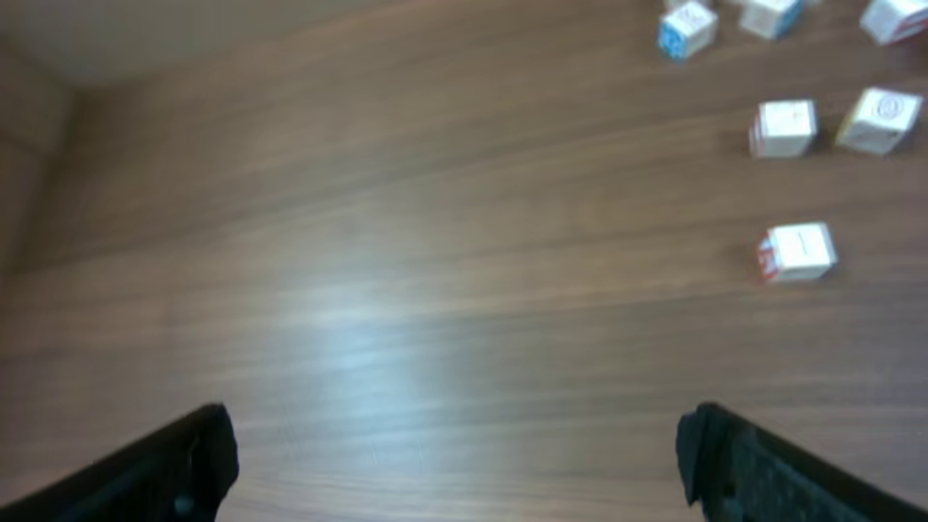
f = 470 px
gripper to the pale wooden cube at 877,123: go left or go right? Right
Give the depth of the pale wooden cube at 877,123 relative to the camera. 32.3 cm
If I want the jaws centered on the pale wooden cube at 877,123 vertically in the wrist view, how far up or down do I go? 1.6 cm up
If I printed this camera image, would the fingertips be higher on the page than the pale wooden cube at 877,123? No
